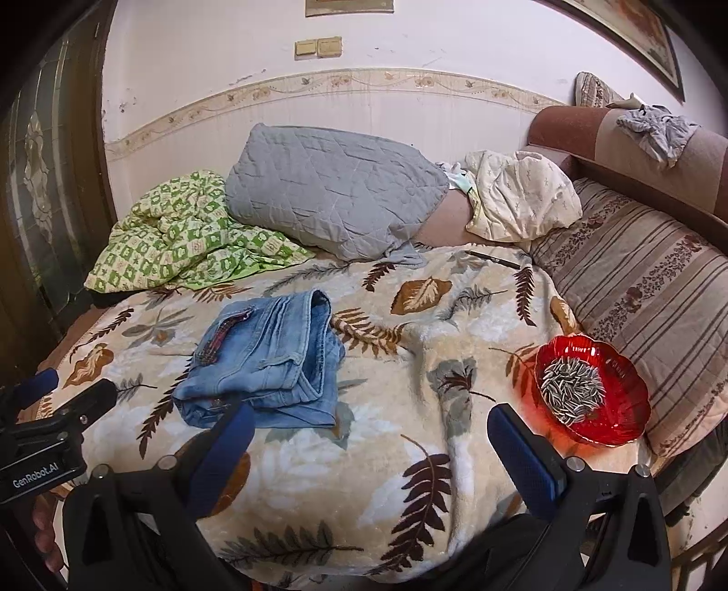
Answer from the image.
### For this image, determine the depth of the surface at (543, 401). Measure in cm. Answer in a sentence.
Measured from the camera, the surface at (543, 401) is 31.0 centimeters away.

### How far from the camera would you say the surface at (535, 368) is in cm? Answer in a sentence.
The surface at (535, 368) is at a depth of 34.3 centimeters.

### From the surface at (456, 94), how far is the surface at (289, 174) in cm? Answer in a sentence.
The direct distance between the surface at (456, 94) and the surface at (289, 174) works out to 71.2 centimeters.

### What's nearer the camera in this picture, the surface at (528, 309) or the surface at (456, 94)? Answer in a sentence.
Depth-wise, of the surface at (528, 309) and the surface at (456, 94), the nearer is the surface at (528, 309).

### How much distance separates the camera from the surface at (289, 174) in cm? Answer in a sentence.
Looking through the camera, the surface at (289, 174) is about 64.9 centimeters away.

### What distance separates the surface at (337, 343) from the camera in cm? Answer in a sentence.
The camera sees the surface at (337, 343) at a depth of 38.8 centimeters.

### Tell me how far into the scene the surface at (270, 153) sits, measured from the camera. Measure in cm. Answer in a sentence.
From where the picture was taken, the surface at (270, 153) is about 67.4 centimeters away.

